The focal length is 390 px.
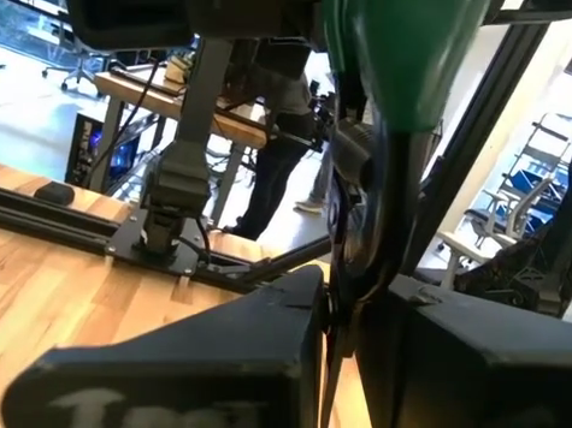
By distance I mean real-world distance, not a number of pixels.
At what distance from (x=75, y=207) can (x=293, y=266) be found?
0.37m

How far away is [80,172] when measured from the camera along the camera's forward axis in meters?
2.36

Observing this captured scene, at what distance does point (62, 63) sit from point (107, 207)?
4.27m

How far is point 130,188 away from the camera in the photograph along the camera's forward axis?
7.591 feet

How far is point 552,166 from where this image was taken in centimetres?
444.2

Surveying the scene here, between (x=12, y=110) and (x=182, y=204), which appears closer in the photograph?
(x=182, y=204)

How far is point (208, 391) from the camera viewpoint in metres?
0.04

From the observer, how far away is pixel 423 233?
22.70 inches

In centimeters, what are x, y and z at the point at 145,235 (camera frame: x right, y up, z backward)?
(-20.3, -3.0, -56.8)

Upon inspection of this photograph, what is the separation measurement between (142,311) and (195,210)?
5.84 inches

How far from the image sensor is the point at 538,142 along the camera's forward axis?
4451 millimetres

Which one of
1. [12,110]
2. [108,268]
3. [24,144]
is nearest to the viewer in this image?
[108,268]

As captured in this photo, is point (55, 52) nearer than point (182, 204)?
No

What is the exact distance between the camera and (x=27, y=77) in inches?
157.71

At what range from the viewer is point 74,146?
2338 mm

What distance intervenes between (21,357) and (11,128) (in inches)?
122.63

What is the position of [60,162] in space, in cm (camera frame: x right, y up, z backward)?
(-152.1, 34.6, -265.8)

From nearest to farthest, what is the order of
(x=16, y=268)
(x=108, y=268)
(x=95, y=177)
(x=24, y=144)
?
(x=16, y=268) → (x=108, y=268) → (x=95, y=177) → (x=24, y=144)

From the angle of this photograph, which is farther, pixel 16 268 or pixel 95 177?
pixel 95 177

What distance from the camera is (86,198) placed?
2.219 feet

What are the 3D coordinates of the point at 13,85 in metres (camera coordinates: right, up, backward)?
(-2.522, 1.190, -3.649)

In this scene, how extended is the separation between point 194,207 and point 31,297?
214mm

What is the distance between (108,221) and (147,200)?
0.11 metres
